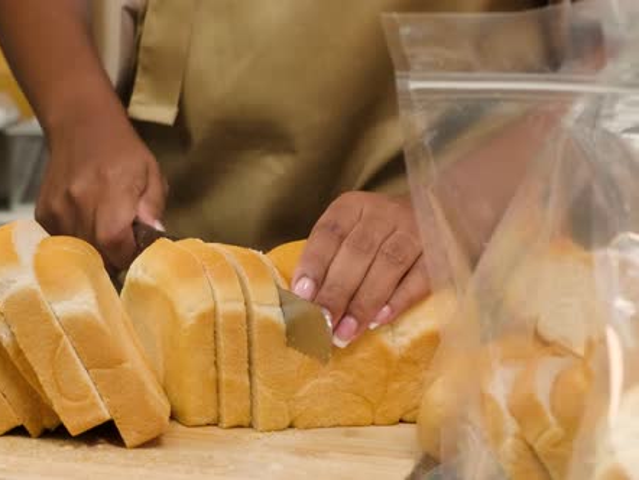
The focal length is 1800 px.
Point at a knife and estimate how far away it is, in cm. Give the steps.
Pixel: (291, 305)
Edge pixels: (133, 223), (333, 347)
Apparent span = √((333 − 133)² + (347 − 223)²) = 235 px
True span ≈ 12.0 cm
Depth = focal length × true span ÷ apparent span = 1800 × 12.0 ÷ 235 = 91.9 cm
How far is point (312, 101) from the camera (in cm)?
111.5
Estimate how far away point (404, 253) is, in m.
0.957
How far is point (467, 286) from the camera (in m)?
0.844
